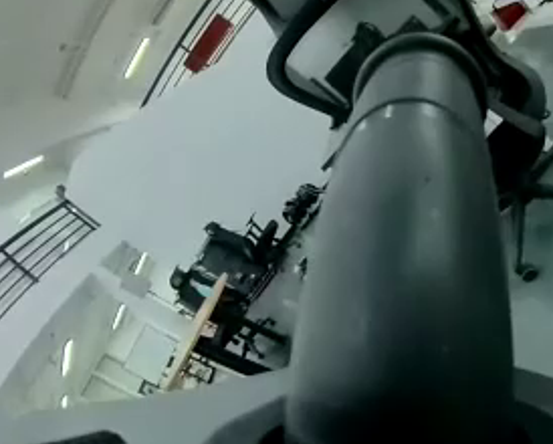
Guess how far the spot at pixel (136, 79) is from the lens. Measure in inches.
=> Somewhere near 327 inches.
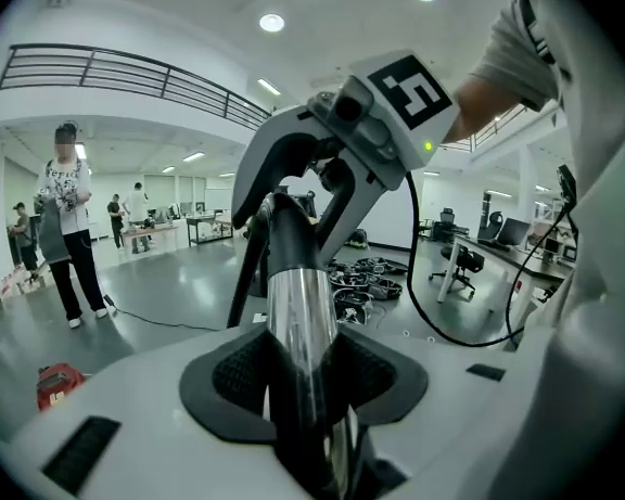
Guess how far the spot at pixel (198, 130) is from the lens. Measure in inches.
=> Somewhere near 94 inches.
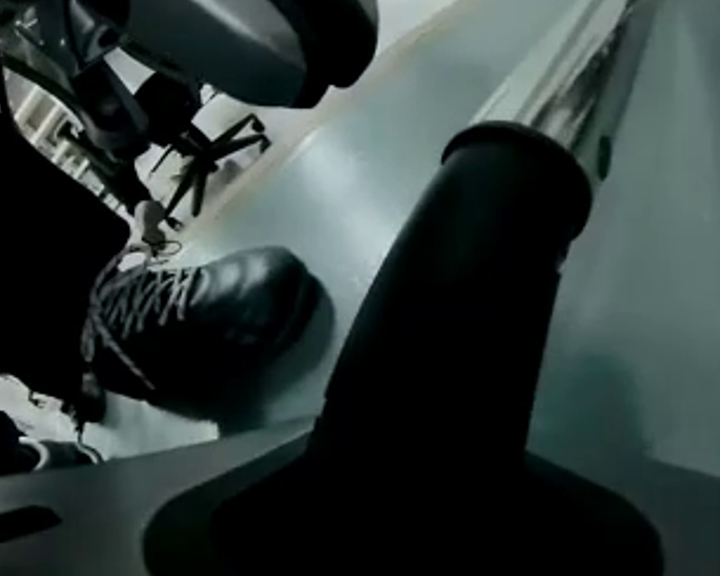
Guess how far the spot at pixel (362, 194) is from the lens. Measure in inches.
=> Somewhere near 12 inches.
